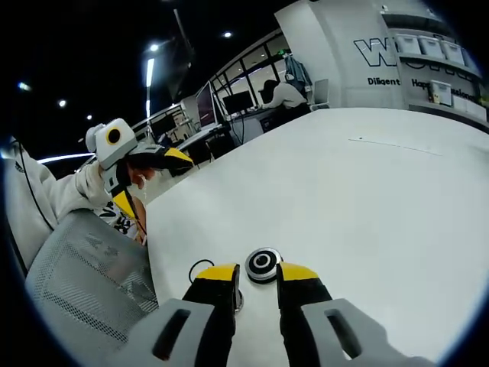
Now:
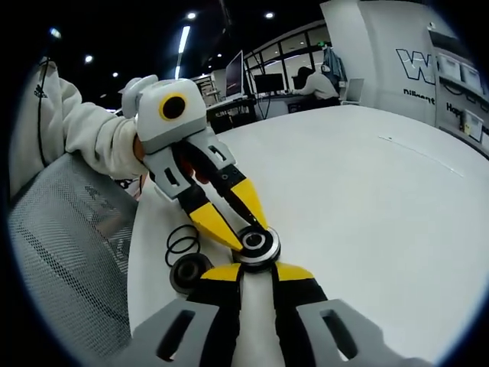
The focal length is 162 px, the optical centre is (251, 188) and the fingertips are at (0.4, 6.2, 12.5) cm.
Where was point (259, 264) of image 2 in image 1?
[266, 278]
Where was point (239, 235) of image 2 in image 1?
[250, 258]
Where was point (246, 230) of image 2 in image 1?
[255, 253]
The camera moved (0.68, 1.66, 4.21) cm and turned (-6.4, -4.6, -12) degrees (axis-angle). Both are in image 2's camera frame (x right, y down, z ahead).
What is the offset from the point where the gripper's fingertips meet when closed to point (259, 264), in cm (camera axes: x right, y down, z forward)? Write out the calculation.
In image 1: (266, 278)
Lens distortion: too large to triangulate
Depth by eye: about 11.6 cm
Right of the camera: about 0.6 cm
Down from the camera: about 5.9 cm
Offset = (right, down, depth) - fingertips = (0.6, 5.9, 11.6) - (0.4, 6.2, 12.5) = (0.2, -0.3, -0.9) cm
If I closed now, would that point be between the fingertips? yes
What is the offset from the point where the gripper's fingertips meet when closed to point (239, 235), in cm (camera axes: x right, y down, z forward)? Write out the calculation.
In image 1: (250, 258)
Lens distortion: too large to triangulate
Depth by eye: about 13.4 cm
Right of the camera: about -1.0 cm
Down from the camera: about 4.1 cm
Offset = (right, down, depth) - fingertips = (-1.0, 4.1, 13.4) - (0.4, 6.2, 12.5) = (-1.4, -2.1, 0.9) cm
If I closed now, would that point be between the fingertips? no
